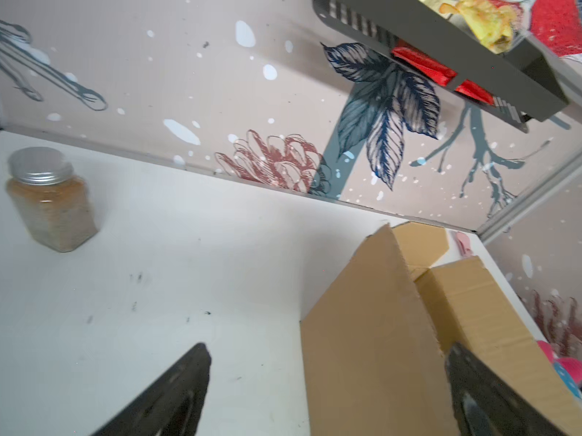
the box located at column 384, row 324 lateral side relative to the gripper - Right.
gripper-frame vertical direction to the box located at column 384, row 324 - Down.
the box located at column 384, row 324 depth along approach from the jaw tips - 88 mm.
